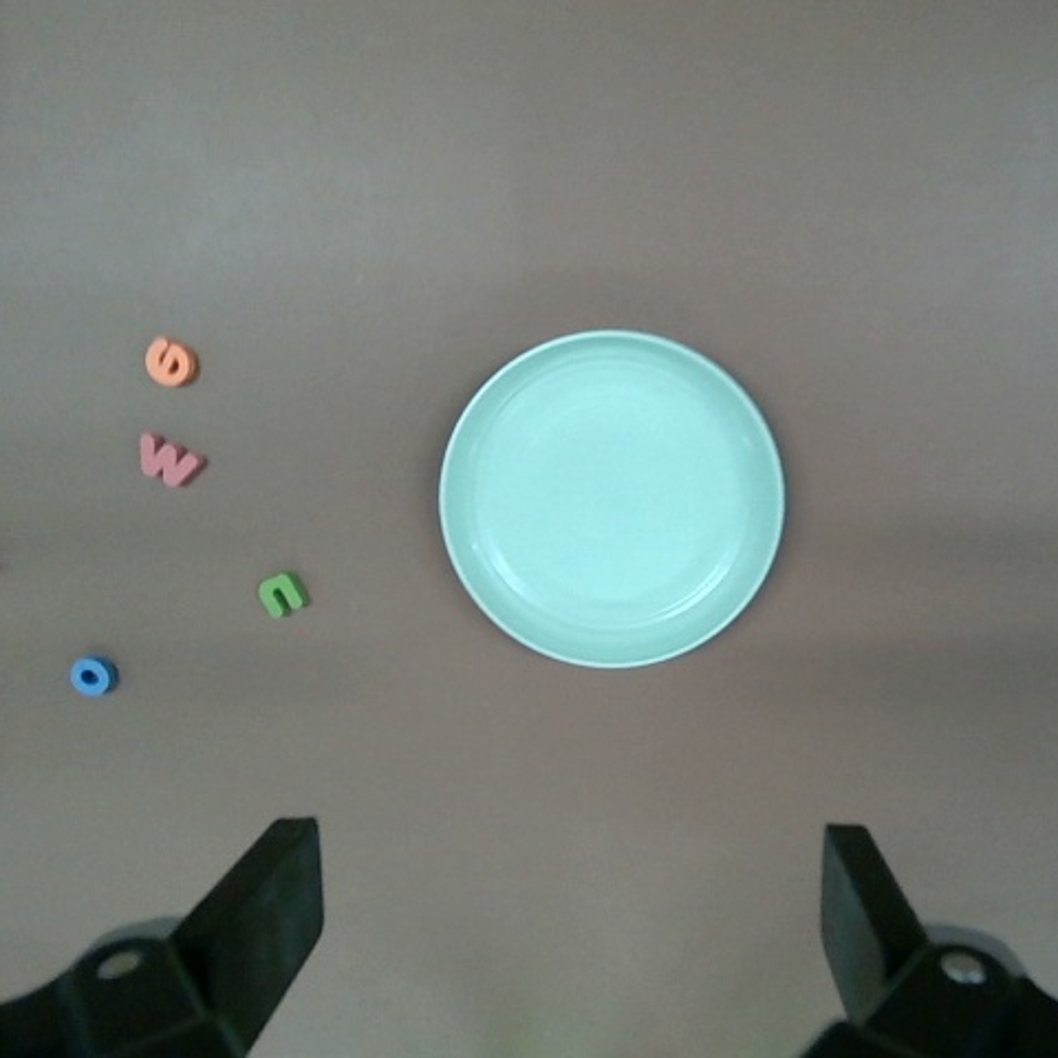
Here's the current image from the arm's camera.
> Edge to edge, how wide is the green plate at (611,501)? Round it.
Looks like 20 centimetres.
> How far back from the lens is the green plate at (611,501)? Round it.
That's 51 centimetres.
